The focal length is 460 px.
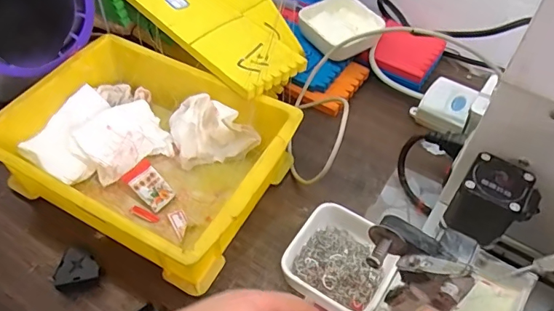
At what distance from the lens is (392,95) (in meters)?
0.54

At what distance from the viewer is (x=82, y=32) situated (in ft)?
1.60

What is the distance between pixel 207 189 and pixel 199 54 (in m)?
0.14

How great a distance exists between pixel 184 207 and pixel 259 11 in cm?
23.9

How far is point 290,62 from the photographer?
457mm

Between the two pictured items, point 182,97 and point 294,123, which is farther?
point 182,97

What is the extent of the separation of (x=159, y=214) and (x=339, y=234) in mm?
168

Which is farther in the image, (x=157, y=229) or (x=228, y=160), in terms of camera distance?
(x=228, y=160)

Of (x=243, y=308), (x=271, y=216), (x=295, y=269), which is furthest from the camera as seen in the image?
(x=271, y=216)

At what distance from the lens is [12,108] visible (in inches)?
16.68

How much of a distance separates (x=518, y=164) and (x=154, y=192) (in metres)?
0.31

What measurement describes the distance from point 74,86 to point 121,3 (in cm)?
13.0

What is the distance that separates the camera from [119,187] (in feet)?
1.45

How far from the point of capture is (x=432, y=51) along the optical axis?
0.56m

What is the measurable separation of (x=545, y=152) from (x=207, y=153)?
11.63 inches

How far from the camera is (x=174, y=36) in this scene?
472mm

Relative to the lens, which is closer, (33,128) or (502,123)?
(502,123)

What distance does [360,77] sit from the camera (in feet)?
1.78

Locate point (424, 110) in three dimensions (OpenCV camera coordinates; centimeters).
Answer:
(15.8, -4.9, 49.6)

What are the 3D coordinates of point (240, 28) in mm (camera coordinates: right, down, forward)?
(-40, -139, 498)

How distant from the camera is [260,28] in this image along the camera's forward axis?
50.8cm

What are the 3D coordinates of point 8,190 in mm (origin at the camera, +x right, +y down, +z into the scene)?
(-268, 34, 449)

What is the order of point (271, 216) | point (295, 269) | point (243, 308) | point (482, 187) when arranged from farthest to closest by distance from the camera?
point (271, 216) → point (295, 269) → point (482, 187) → point (243, 308)
